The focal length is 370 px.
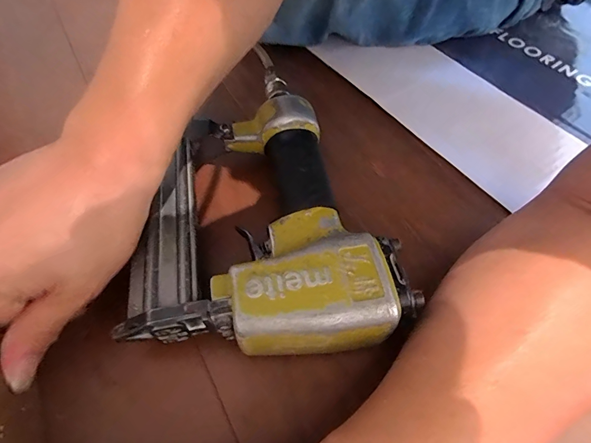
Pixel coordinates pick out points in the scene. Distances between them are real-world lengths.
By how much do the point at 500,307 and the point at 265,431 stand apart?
146 mm

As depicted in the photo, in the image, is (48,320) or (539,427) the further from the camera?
(48,320)

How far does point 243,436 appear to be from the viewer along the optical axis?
0.21m

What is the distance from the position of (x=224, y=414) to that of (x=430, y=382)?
4.81 inches

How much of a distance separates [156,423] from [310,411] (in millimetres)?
90

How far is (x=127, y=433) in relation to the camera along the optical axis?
21.1 cm

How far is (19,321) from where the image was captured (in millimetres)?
199

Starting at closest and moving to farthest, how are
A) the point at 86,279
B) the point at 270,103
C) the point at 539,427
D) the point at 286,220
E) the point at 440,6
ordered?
the point at 539,427 → the point at 86,279 → the point at 286,220 → the point at 270,103 → the point at 440,6

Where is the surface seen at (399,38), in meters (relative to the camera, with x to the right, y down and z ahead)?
(0.114, -0.200, 0.401)

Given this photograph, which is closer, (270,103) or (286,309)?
(286,309)

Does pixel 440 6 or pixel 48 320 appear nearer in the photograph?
pixel 48 320

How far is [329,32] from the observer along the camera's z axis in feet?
1.25

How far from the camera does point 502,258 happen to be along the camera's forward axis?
203 mm

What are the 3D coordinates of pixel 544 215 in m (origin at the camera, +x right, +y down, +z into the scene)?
(0.146, -0.004, 0.214)

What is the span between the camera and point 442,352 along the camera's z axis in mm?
182

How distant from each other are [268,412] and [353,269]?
0.10 m

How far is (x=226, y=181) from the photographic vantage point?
1.012ft

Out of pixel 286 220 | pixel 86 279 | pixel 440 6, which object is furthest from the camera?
pixel 440 6

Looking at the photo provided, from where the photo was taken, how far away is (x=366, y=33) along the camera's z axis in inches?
15.40

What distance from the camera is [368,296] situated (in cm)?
19.4

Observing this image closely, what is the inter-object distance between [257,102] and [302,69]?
6.1 cm

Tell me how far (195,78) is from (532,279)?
8.55 inches

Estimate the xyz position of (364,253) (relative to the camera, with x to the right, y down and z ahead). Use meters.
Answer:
(0.039, 0.018, 0.209)
